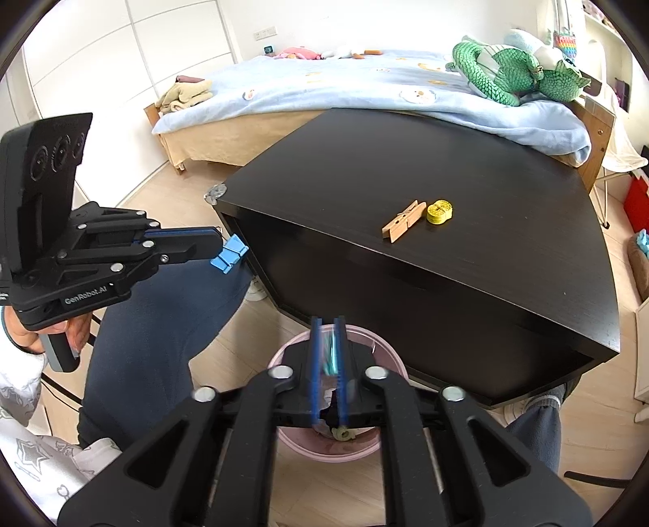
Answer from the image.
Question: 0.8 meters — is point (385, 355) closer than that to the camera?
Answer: yep

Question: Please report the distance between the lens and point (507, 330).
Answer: about 0.209 meters

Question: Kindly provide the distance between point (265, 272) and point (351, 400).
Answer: about 0.476 meters

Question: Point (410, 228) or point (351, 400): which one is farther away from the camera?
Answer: point (410, 228)

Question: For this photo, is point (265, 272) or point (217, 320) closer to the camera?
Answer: point (217, 320)

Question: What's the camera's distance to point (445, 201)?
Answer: about 0.241 meters

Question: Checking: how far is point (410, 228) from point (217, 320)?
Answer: about 0.344 meters

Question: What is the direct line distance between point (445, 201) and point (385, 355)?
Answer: about 0.236 meters

